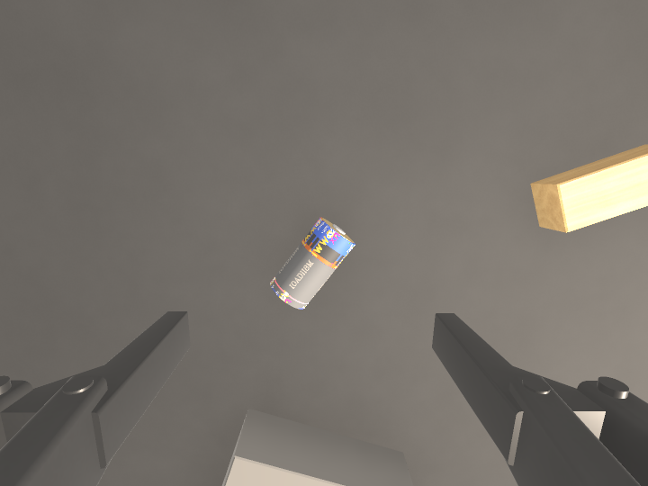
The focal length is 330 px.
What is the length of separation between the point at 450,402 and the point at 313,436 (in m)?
0.098

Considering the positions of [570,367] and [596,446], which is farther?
[570,367]

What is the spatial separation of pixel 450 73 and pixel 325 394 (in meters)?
0.219

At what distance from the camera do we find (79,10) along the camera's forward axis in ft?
0.579

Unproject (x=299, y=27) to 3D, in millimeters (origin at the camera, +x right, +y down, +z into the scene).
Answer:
(-14, -119, 180)

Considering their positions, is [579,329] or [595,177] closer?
[595,177]

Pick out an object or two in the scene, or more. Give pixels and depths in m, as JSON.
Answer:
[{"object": "block", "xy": [593, 191], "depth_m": 0.177}, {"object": "battery", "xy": [311, 264], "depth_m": 0.181}]

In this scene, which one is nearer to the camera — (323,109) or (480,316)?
(323,109)

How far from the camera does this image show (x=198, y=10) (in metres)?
0.178

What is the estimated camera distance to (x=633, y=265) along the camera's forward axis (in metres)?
0.212

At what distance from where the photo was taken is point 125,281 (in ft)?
0.681

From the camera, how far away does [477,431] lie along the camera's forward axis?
235 mm

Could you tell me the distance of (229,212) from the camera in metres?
0.200

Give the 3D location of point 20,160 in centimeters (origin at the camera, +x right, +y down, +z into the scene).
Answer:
(-17.9, -4.8, 19.2)

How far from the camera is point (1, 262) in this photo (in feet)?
0.668

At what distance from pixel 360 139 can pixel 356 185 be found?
0.027m

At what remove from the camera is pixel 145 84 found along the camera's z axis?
0.185m

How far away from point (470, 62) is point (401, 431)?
0.244m
